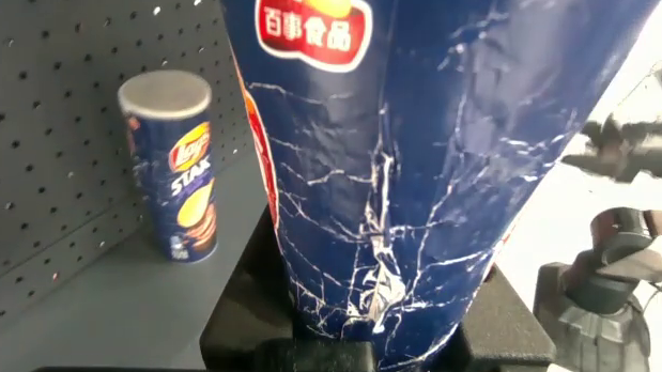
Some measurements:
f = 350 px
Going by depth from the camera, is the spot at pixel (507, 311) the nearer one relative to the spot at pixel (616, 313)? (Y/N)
Y
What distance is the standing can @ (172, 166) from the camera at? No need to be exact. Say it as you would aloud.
Thirty centimetres
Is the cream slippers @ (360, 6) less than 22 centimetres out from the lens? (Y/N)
Not found
